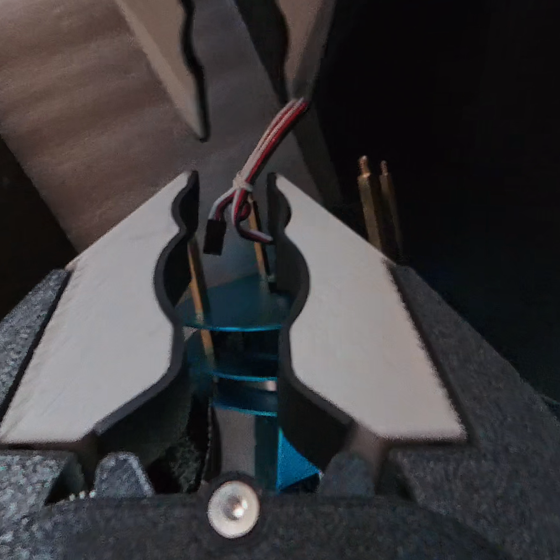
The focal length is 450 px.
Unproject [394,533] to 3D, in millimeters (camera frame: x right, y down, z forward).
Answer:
(12, 27, 55)

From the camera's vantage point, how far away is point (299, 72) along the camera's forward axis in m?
0.15

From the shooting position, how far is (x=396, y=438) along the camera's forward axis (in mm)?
69

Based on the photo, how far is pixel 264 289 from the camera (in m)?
0.19

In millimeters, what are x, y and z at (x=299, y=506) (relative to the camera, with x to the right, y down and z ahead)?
(2, 25, 56)

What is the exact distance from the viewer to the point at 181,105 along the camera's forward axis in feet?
0.54

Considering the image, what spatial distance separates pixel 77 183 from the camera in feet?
0.65

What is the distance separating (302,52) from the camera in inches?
5.80

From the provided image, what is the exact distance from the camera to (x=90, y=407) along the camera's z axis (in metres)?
0.07

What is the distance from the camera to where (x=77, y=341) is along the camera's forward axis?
0.08 m

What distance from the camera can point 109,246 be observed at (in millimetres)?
97
